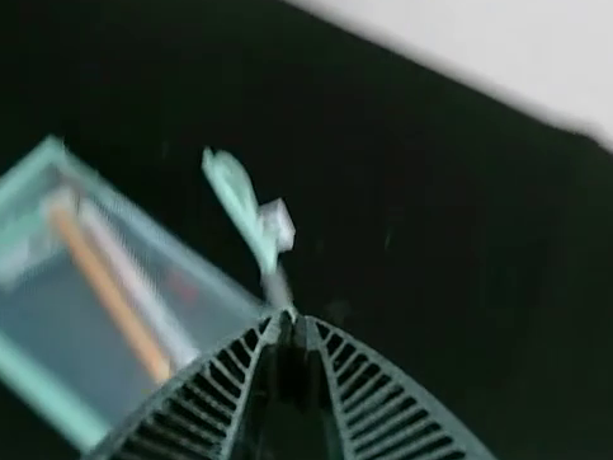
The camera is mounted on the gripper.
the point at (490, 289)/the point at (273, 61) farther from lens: The point at (273, 61)
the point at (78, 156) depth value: 45.3 centimetres
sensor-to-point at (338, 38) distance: 56.9 centimetres
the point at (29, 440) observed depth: 35.2 centimetres
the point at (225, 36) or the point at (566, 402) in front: The point at (566, 402)
